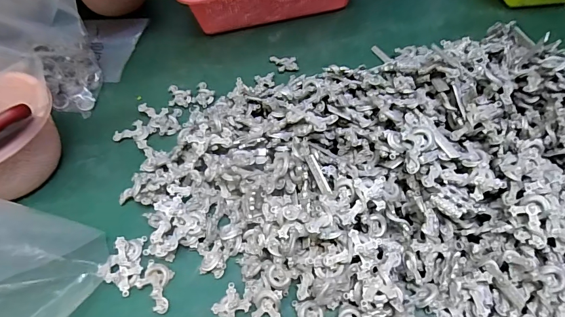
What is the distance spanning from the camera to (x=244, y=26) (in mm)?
608

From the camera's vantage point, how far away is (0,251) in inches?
12.54

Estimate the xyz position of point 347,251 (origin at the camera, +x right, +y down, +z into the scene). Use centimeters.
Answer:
(5.5, 7.8, 31.4)

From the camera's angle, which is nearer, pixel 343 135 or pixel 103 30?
pixel 343 135

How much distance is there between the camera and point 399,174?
0.363 metres

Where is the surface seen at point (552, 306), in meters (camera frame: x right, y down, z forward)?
(0.213, 0.117, 0.294)

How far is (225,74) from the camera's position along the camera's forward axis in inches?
21.25

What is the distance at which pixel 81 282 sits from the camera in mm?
343

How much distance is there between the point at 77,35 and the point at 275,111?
1.164 feet

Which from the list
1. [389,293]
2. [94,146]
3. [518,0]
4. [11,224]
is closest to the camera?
[389,293]

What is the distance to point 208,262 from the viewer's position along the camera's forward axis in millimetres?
350

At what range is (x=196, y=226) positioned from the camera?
0.358m

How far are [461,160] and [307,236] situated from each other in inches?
6.33

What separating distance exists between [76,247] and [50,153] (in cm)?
13.9

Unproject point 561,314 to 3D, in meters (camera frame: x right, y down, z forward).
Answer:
(0.216, 0.121, 0.289)

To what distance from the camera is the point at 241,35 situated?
1.959ft

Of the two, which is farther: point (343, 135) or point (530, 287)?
point (343, 135)

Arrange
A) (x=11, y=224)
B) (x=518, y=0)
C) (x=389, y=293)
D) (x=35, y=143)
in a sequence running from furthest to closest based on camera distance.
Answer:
(x=518, y=0), (x=35, y=143), (x=11, y=224), (x=389, y=293)

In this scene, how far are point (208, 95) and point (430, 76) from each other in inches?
11.08

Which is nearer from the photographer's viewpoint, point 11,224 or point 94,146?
point 11,224

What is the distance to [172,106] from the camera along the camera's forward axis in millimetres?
497

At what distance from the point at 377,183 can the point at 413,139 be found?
0.059m

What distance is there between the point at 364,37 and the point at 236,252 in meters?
0.398
